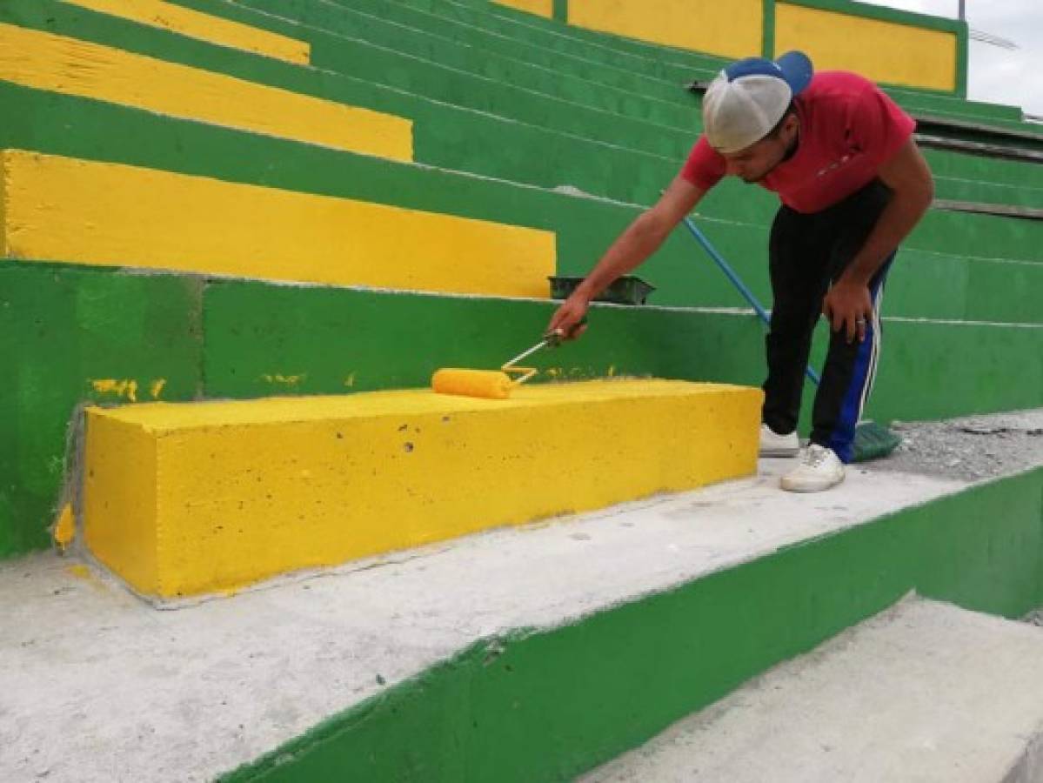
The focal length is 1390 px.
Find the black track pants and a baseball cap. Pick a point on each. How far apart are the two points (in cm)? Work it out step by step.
Black track pants: at (801, 311), depth ≈ 400.1 cm
Baseball cap: at (752, 99), depth ≈ 335.5 cm
Offset across the image ≈ 53.8 cm
Depth offset = 400.1 - 335.5 = 64.6 cm
Distance = √(offset across the image² + depth offset²) = √(53.8² + 64.6²) = 84.1 cm
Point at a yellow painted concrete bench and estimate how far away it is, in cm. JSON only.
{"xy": [385, 469], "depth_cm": 284.1}
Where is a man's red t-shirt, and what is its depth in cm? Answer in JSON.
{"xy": [825, 143], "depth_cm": 353.9}
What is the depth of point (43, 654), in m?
2.38
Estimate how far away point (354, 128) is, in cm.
436.0
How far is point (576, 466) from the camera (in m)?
3.21
